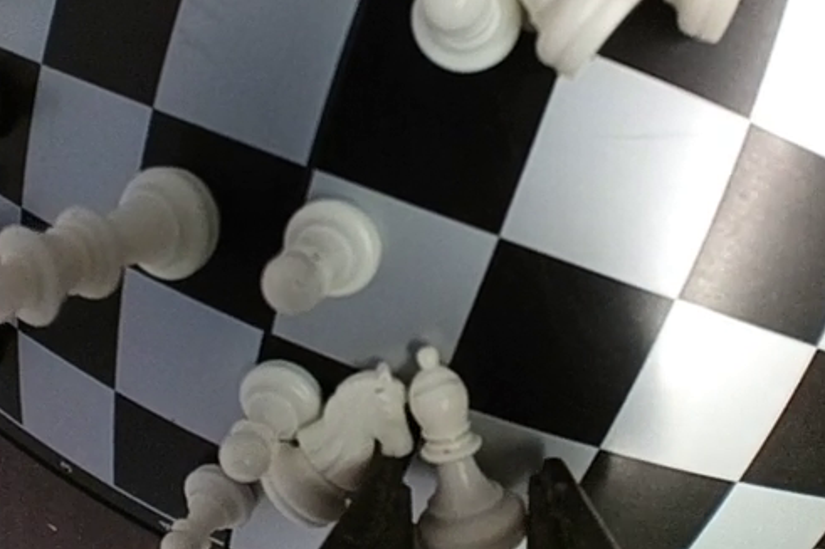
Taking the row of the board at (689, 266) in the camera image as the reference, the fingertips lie below it.
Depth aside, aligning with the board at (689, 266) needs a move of 3.6 cm to the right and 4.0 cm up.
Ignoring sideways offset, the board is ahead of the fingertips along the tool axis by 1.2 cm.
